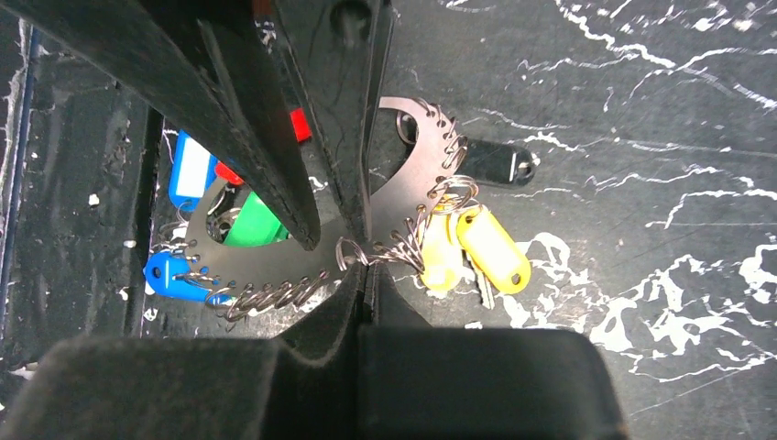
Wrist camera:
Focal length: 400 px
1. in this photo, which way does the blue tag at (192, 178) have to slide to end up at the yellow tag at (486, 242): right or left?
right
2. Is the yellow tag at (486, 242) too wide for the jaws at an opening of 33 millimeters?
no
